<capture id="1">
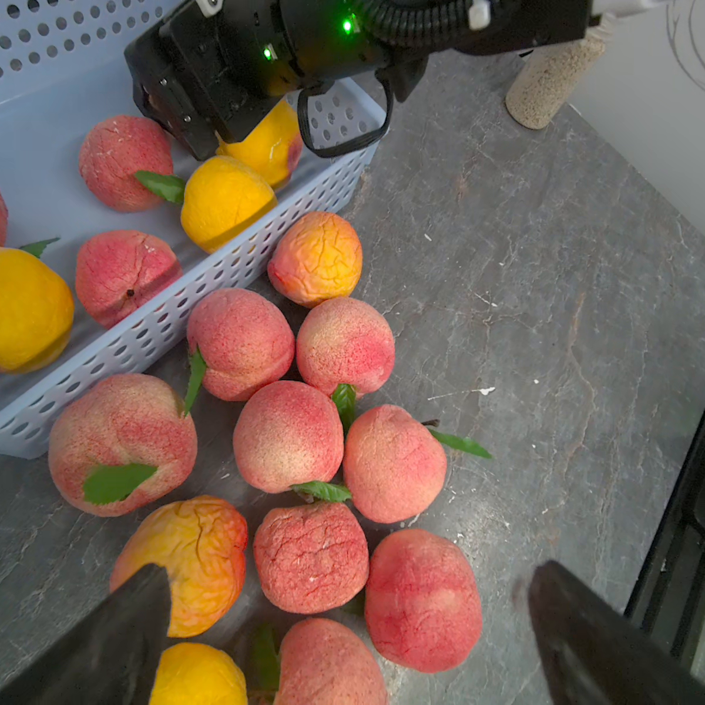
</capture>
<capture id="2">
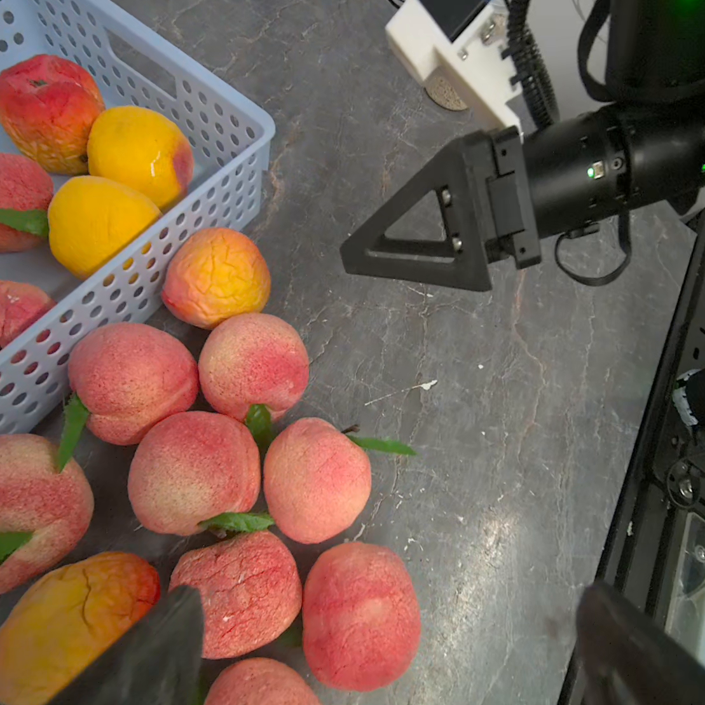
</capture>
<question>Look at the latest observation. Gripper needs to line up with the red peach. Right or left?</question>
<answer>Left.</answer>
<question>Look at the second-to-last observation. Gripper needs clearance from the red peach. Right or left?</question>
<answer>Right.</answer>
